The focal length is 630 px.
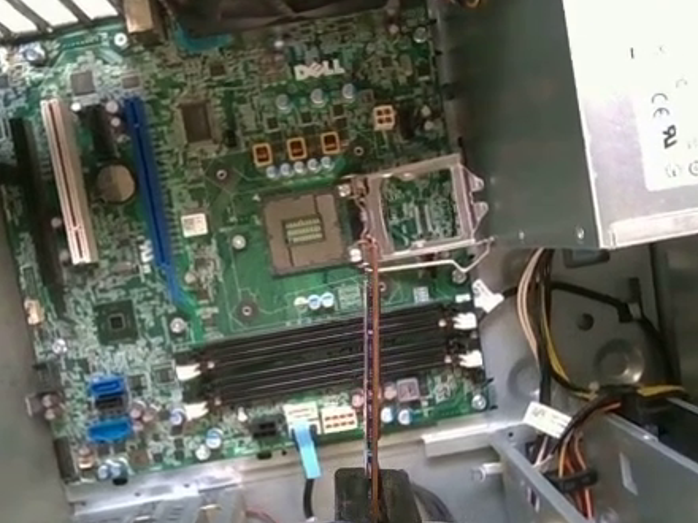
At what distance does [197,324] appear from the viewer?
0.341 meters

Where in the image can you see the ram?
[370, 368]

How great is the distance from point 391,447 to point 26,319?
8.65 inches

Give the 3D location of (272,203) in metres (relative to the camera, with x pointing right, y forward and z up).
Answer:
(-0.042, 0.340, 0.031)

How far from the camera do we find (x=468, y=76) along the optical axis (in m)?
0.325

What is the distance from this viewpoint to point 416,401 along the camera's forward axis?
351 millimetres

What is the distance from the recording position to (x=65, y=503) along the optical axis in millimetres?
341

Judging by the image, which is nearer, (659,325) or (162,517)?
(162,517)

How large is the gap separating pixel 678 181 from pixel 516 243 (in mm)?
90

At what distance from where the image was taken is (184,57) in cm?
33.8

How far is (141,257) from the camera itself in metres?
0.339

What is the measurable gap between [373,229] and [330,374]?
8.3 centimetres

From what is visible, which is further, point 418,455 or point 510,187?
point 418,455

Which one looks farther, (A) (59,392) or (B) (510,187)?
(A) (59,392)

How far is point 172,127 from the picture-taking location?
338 millimetres

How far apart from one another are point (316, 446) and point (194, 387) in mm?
75

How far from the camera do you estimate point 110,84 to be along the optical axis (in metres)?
0.336

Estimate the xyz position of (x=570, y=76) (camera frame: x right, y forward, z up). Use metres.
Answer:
(0.072, 0.211, 0.060)
